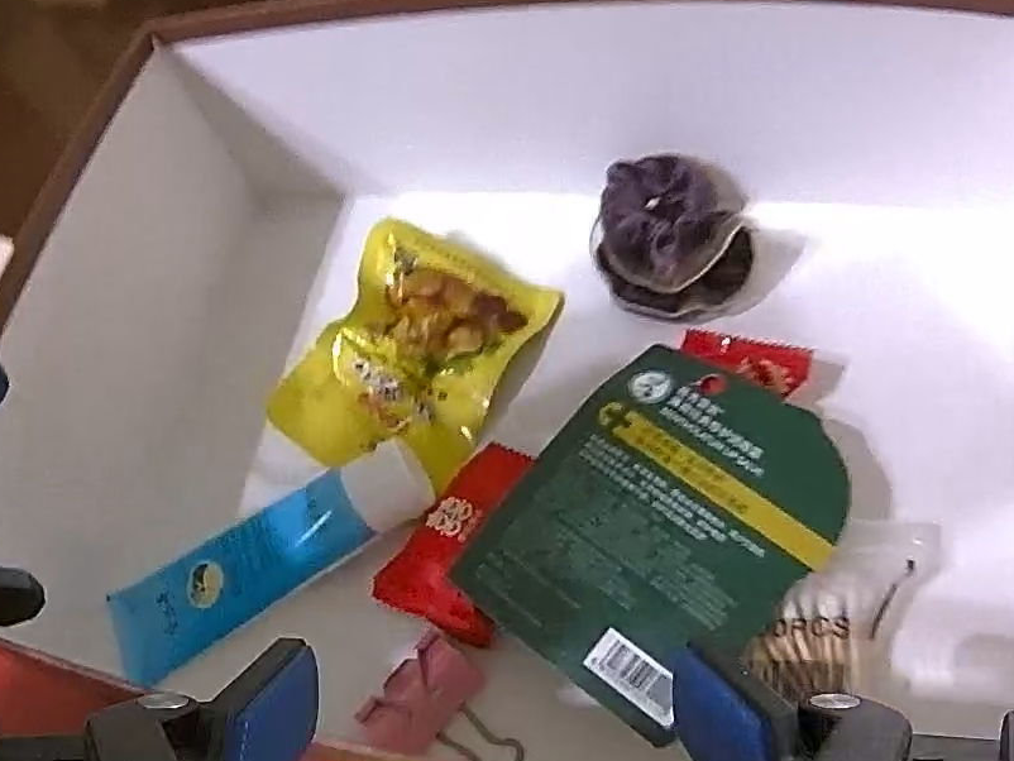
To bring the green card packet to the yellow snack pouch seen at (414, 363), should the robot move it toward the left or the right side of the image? Left.
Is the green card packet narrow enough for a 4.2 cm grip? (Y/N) N.
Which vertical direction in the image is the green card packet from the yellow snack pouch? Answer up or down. Down.
